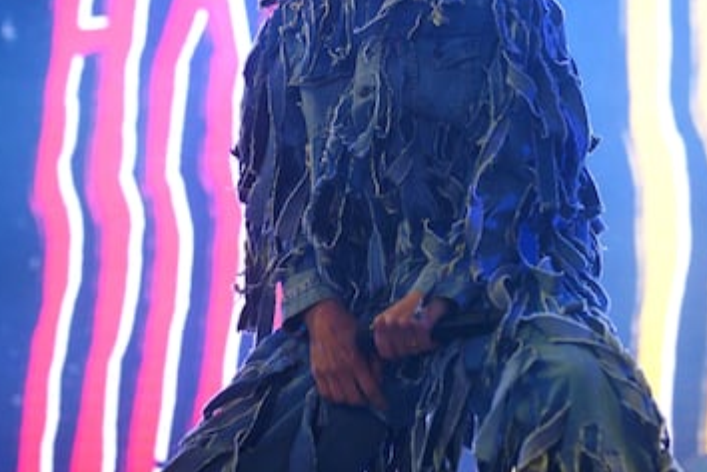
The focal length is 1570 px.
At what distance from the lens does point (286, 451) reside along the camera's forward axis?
2.16 m

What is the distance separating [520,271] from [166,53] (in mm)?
5175

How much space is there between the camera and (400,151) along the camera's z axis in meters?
2.31

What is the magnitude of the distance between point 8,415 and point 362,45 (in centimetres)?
498

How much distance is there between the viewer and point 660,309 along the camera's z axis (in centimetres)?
616

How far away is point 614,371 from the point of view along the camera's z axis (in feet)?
6.62

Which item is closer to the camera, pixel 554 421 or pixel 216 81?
pixel 554 421

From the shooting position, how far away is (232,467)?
213cm

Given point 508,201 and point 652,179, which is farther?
point 652,179

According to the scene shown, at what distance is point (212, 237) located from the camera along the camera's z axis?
691 centimetres

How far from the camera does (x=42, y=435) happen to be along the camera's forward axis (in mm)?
6884

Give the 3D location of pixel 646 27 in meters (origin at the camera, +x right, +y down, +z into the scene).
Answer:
(1.21, -0.86, 6.43)

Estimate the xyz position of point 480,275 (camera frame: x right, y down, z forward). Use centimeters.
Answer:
(17, 5, 214)

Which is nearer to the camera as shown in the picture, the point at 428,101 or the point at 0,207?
the point at 428,101

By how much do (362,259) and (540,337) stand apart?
0.36m

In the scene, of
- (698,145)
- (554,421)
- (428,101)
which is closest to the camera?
(554,421)

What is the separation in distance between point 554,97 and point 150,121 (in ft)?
16.5

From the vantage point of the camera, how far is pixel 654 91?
6369 mm

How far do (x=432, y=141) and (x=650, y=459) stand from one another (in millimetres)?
607

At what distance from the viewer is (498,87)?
2.27m

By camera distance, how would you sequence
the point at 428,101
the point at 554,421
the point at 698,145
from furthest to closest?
1. the point at 698,145
2. the point at 428,101
3. the point at 554,421

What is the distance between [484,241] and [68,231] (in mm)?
5100

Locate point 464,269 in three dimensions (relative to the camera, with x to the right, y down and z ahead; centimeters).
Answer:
(15, 5, 214)
